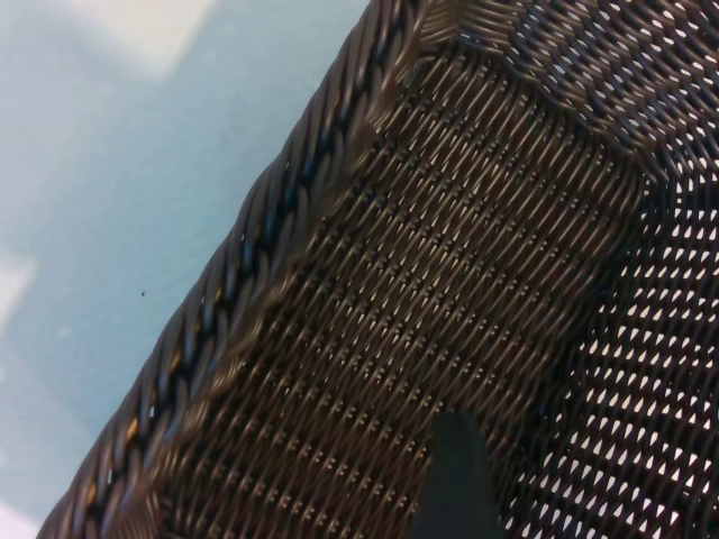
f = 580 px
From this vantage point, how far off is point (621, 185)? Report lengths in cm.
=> 30.1 cm
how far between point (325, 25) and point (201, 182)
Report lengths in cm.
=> 9.4 cm
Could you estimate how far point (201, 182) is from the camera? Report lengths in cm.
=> 26.2 cm
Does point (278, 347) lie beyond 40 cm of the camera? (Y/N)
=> N
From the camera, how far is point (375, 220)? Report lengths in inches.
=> 10.7 in
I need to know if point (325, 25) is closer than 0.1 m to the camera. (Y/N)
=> N
